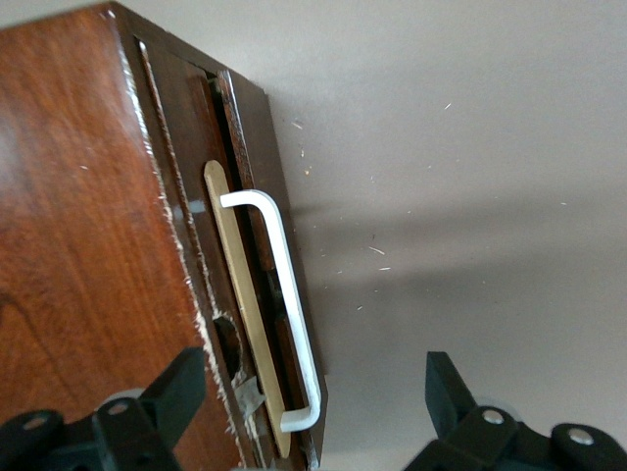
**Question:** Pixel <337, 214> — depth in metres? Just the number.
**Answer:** 0.378

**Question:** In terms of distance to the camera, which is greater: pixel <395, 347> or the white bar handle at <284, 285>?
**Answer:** pixel <395, 347>

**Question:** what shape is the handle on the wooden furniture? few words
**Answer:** long bar with bent ends

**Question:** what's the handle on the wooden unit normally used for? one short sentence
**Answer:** It's gripped to pull the unit open or push it shut.

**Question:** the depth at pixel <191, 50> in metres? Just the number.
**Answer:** 0.220

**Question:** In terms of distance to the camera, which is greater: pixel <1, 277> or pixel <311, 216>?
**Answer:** pixel <311, 216>

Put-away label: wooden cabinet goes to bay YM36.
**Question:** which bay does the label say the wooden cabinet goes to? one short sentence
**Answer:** The wooden cabinet goes to bay YM36.

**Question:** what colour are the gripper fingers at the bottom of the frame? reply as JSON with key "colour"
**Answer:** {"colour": "black"}

